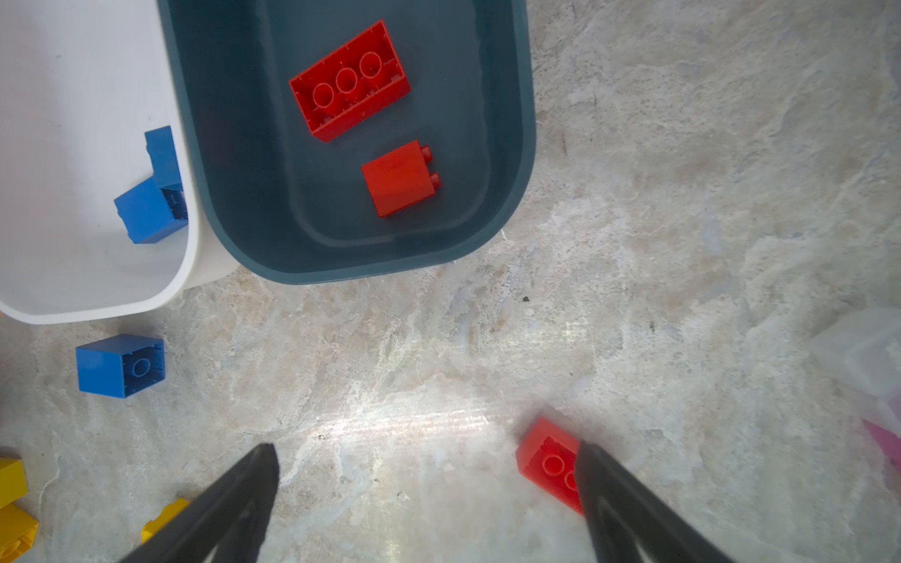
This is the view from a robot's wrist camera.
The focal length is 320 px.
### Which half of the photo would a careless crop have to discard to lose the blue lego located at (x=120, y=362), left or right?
left

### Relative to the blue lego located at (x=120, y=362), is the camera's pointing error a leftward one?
no

